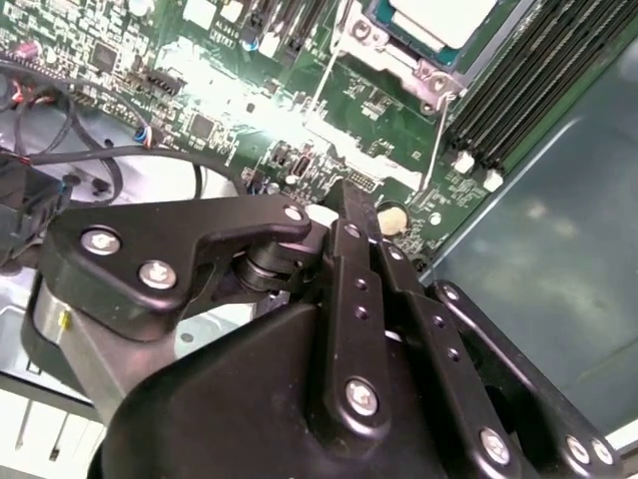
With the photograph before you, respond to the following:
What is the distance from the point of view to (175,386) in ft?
0.198

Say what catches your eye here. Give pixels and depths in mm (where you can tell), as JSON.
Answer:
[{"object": "cpu", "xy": [441, 17], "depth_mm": 181}, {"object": "thin wire lever", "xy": [436, 152]}]

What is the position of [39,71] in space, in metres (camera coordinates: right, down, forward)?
(-0.148, -0.089, 0.207)

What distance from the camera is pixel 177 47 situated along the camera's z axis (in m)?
0.201

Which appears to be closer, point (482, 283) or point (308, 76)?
point (308, 76)

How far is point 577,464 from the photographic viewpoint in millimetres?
79

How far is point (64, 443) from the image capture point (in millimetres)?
452

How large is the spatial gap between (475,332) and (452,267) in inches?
5.33

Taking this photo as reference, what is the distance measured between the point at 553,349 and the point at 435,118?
19.0 centimetres

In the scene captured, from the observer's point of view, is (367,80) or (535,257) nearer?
(367,80)

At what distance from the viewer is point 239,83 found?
0.688 ft

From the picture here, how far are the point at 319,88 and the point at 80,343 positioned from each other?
0.575 ft

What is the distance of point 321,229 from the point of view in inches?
5.13

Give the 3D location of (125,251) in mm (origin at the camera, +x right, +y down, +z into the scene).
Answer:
(-37, 2, 75)

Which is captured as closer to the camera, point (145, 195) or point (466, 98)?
point (466, 98)

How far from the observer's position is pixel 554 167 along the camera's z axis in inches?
7.93

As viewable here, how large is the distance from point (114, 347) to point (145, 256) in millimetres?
17

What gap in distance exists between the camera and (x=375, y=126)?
21.9 cm
